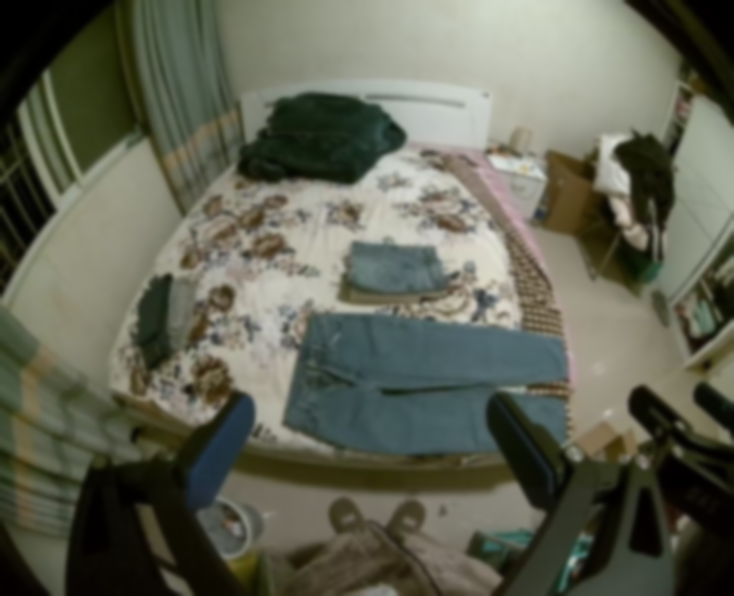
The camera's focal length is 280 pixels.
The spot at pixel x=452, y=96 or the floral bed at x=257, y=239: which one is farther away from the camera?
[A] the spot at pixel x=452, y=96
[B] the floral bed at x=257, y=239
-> A
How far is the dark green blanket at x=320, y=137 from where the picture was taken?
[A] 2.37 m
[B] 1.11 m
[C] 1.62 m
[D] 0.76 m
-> B
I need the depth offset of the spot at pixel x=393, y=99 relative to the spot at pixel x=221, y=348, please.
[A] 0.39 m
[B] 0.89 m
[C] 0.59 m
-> C
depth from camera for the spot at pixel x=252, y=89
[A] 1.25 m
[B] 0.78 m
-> A
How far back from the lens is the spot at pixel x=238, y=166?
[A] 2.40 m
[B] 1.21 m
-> B
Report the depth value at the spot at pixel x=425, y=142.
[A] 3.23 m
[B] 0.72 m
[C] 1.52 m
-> C
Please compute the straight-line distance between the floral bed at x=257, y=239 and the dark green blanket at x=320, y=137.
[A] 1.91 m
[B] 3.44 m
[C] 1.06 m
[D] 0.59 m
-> D
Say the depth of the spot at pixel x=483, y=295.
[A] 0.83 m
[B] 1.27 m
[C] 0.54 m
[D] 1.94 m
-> A
